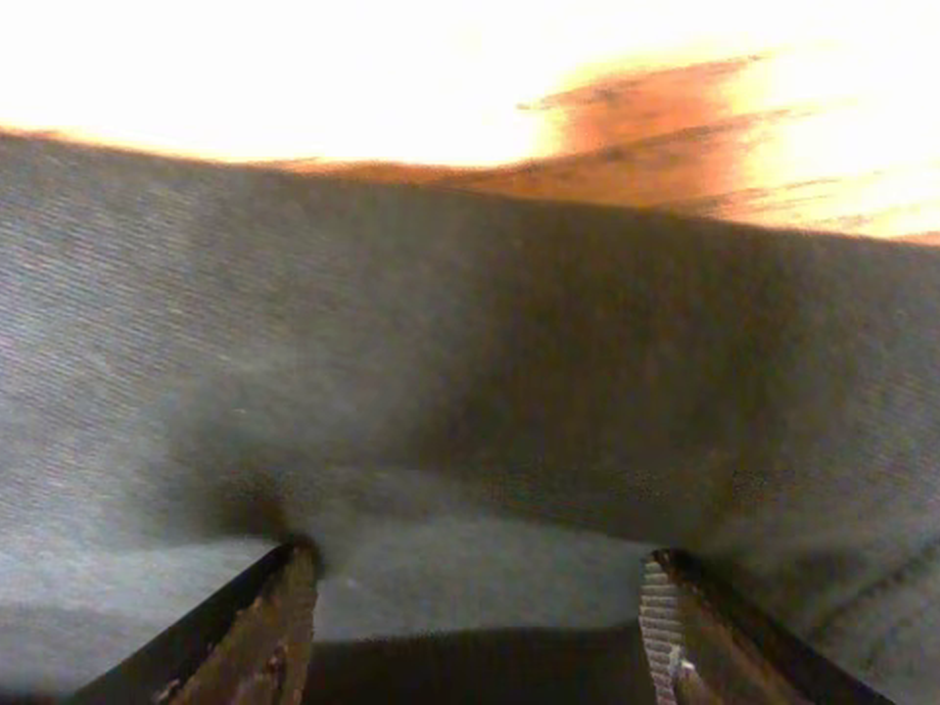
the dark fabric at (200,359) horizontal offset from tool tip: left: 0.03 meters
